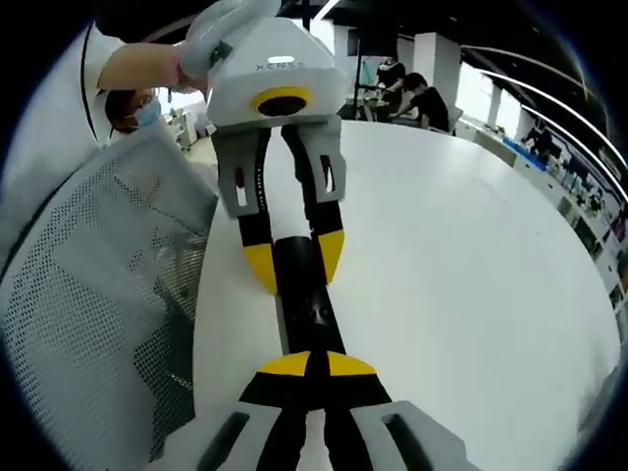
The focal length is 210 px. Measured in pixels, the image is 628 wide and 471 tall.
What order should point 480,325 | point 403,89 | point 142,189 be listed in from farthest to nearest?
point 403,89
point 142,189
point 480,325

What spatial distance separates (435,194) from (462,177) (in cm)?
17.8

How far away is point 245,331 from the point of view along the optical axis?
0.148 metres

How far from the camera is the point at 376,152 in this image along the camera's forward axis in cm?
41.3

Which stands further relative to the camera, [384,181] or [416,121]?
[416,121]

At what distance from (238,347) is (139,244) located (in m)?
0.151

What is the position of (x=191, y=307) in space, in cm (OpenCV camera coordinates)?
(-12.7, 5.8, 18.0)

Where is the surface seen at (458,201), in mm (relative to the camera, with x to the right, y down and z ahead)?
(248, -86, 290)

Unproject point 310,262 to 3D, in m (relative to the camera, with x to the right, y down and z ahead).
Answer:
(-0.004, 0.010, 0.185)

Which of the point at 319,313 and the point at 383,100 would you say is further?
the point at 383,100

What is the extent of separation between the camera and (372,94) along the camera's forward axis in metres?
1.593

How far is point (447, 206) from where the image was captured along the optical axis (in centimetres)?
27.6

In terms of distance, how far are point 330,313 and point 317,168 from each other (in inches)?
4.24

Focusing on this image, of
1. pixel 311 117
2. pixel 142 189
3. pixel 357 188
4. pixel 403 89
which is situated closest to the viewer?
pixel 311 117

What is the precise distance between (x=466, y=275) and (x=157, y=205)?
36.7cm

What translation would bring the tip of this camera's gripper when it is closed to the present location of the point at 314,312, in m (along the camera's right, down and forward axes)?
(-0.012, -0.010, 0.021)

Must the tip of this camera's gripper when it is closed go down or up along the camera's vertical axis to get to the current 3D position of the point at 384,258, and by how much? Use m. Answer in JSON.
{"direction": "up", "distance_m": 0.048}

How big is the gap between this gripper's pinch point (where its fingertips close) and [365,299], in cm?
5.5

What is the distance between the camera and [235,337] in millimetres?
144

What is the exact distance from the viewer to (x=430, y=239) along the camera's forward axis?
0.730ft

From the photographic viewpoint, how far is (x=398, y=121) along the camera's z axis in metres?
1.734

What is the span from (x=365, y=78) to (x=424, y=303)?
6.093ft

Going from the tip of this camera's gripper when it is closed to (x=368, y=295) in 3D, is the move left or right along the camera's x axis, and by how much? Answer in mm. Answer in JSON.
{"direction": "right", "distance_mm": 35}

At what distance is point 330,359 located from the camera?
0.095 metres

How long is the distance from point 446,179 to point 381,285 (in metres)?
0.326

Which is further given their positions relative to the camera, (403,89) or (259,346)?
(403,89)

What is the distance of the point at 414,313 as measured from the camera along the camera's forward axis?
160 mm
